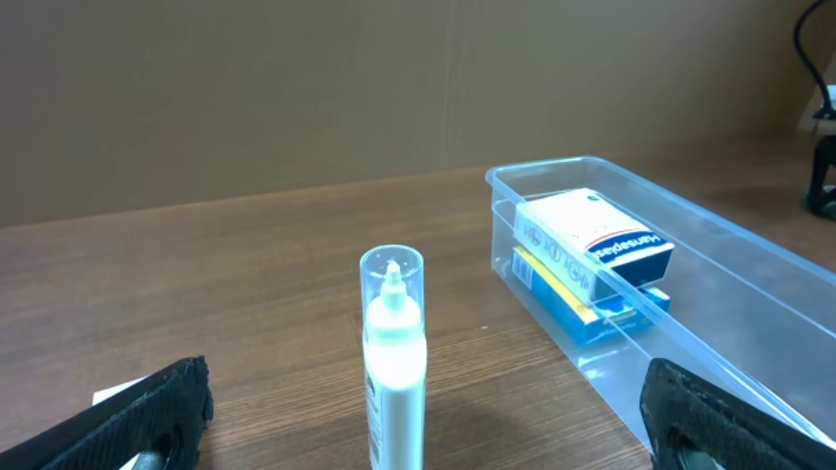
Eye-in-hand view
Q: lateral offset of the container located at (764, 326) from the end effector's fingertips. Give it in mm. right 237 millimetres
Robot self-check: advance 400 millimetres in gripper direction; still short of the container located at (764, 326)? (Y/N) N
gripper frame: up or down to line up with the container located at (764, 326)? down
